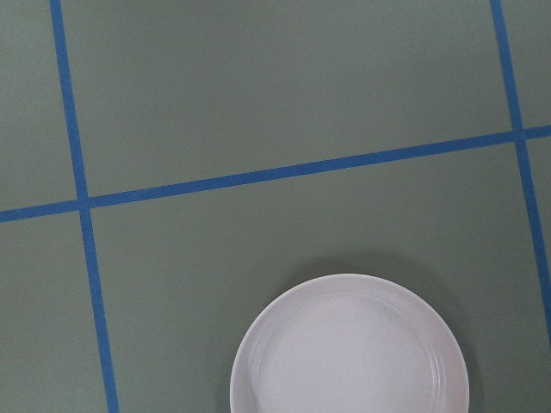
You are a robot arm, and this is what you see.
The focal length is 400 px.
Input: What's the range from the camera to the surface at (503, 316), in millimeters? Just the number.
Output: 357
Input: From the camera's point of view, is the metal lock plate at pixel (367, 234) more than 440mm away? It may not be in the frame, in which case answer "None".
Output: None
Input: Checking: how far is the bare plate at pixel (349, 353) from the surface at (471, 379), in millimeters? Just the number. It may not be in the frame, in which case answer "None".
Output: 113
